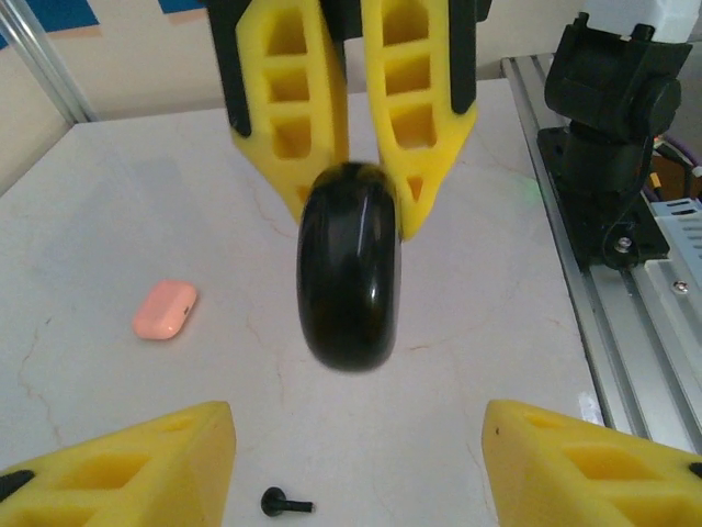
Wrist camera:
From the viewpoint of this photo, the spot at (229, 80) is 10cm away.
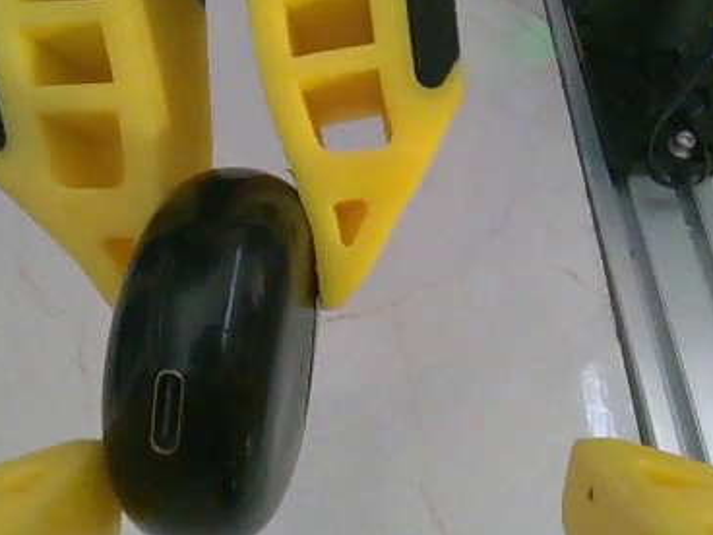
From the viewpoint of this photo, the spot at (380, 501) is 29cm away.
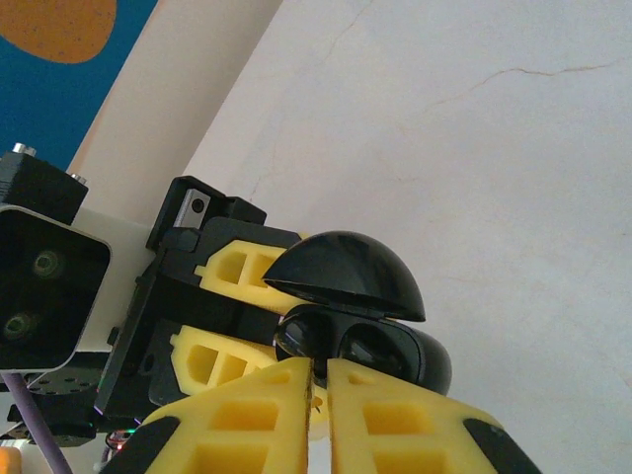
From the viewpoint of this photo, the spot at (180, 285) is 14cm away.
